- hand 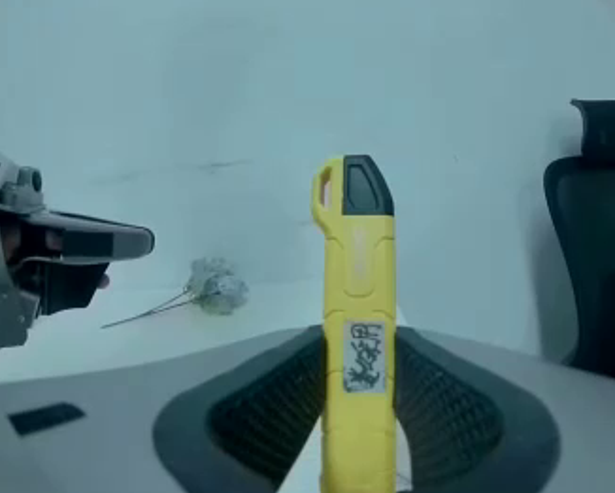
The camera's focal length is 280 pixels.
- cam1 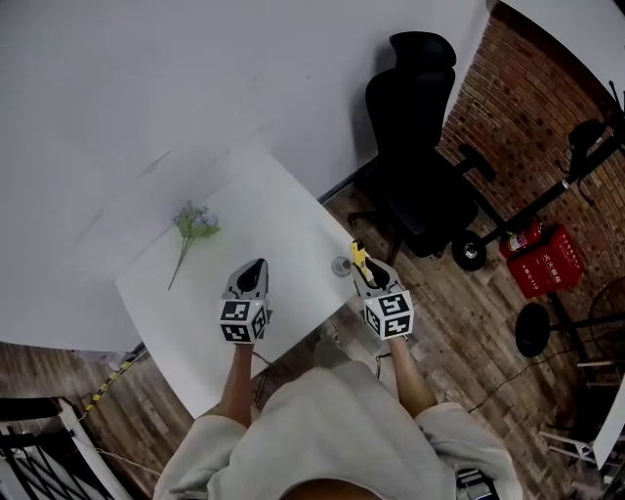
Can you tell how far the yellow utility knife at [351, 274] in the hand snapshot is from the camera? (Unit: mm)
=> Close to 114 mm.
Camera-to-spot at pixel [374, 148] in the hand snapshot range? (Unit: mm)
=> Roughly 626 mm.
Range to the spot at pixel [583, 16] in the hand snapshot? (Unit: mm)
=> I'd say 446 mm.
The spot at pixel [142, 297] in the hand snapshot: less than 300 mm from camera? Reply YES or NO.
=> NO
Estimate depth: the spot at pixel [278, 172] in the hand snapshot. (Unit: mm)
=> 657 mm or so.
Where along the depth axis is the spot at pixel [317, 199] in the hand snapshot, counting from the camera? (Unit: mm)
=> It's 120 mm away.
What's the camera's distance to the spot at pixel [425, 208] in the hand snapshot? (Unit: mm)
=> It's about 660 mm away.
